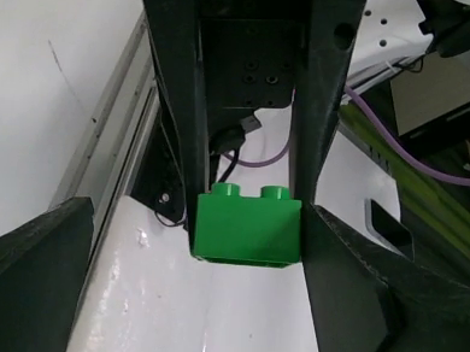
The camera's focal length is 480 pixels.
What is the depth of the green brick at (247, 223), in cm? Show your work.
Physical size ≈ 2.0 cm
Edges: (245, 264), (249, 198)
Size in the image = √((249 − 245)² + (264 − 198)²) = 66 px
Depth = focal length × physical size / size in the image = 480 × 2.0 / 66 = 14.5 cm
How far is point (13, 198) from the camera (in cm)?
44.9
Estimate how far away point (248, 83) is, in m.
0.211
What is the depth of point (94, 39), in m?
0.614
